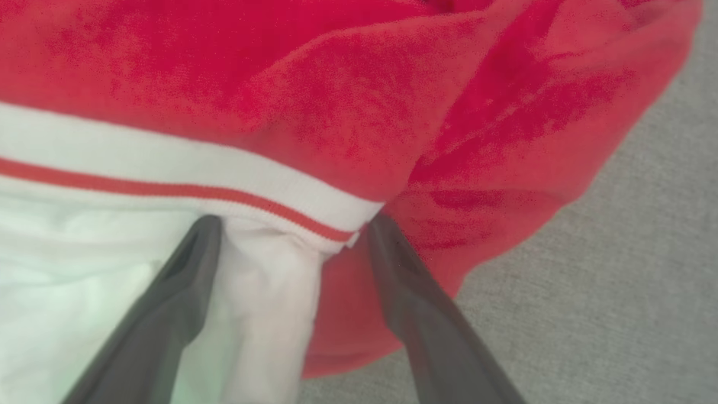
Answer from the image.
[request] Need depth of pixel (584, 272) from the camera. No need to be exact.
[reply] Approx. 0.14 metres
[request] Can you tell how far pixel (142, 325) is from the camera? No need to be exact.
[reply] Approx. 0.06 metres
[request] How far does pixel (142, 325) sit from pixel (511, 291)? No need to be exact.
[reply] Approx. 0.12 metres
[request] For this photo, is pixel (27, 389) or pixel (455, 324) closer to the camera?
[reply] Pixel (455, 324)
